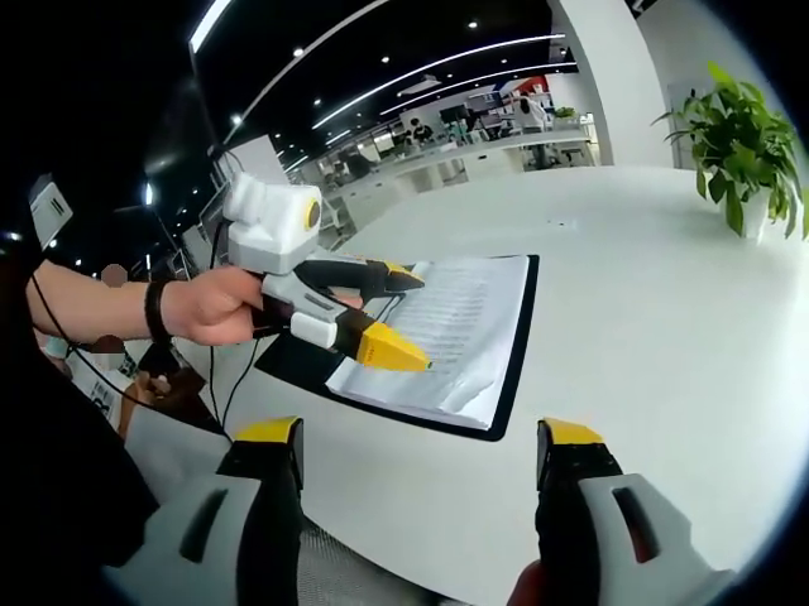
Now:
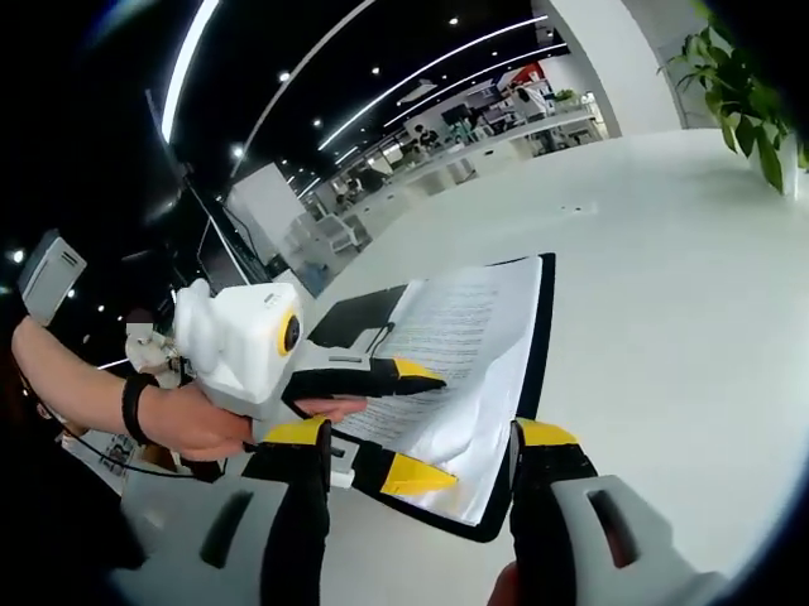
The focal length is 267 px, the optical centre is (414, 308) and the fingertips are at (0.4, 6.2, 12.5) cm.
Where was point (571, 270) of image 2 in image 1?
[553, 275]
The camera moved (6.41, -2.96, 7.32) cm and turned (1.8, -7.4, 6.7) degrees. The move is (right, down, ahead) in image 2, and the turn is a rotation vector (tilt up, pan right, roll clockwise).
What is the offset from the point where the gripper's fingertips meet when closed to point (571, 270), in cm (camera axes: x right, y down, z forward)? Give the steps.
Same point in image 1: (553, 275)
Lens distortion: too large to triangulate
Depth by eye ≈ 26.4 cm
Right of the camera ≈ 17.9 cm
Down from the camera ≈ -4.3 cm
Offset = (right, down, depth) − fingertips = (17.9, -4.3, 26.4) − (0.4, 6.2, 12.5) = (17.5, -10.5, 13.9) cm
Would the fingertips close on that exact spot? no
